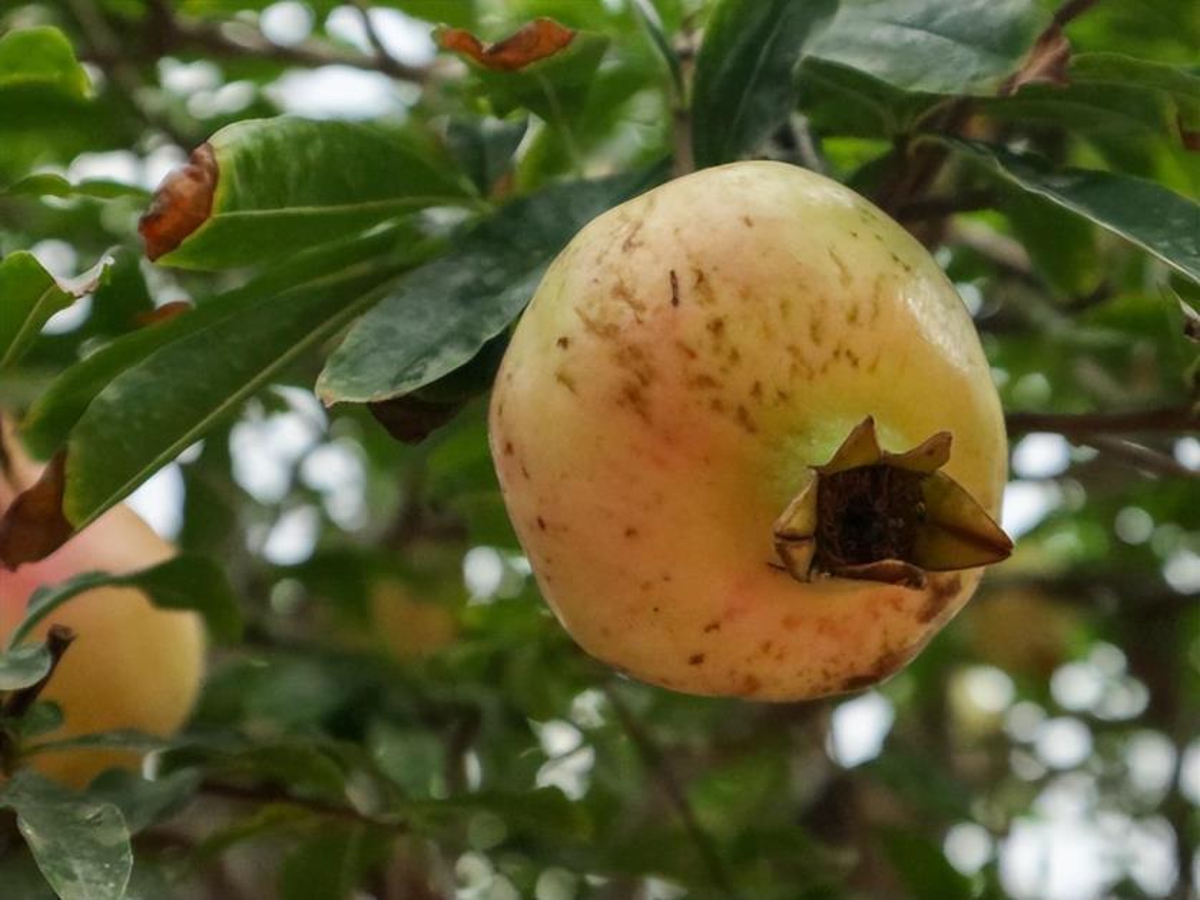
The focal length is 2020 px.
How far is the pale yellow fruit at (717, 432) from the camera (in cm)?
29.2
